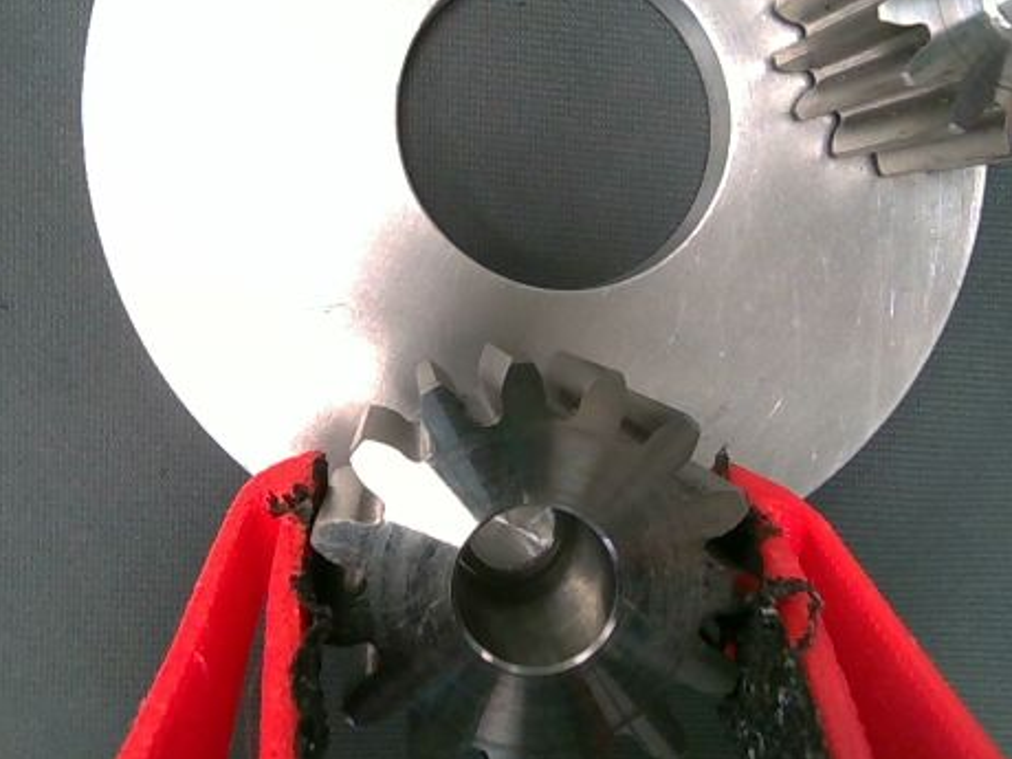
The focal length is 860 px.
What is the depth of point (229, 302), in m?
0.124
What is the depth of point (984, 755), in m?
0.063
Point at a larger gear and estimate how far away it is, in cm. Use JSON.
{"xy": [535, 606], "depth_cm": 7.9}
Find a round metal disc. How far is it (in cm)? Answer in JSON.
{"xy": [284, 273], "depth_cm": 12.5}
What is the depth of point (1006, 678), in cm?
14.9
